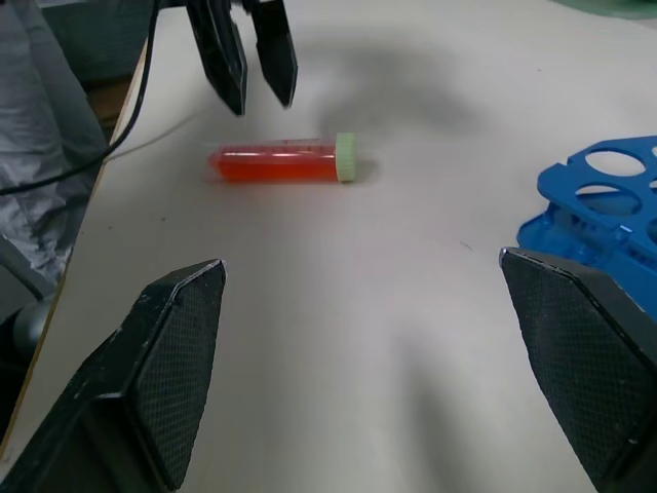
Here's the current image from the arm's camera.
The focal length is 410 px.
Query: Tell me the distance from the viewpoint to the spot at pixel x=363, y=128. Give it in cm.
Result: The spot at pixel x=363, y=128 sits about 33.7 cm away.
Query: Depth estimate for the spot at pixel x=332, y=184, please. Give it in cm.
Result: Roughly 29.0 cm.
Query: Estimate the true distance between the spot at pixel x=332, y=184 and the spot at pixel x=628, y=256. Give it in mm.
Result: Around 178 mm, point to point.
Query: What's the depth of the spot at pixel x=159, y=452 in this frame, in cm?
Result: It's about 6.2 cm away.
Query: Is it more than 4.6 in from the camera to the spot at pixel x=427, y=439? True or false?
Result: True
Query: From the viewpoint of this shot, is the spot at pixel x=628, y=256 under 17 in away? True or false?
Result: True
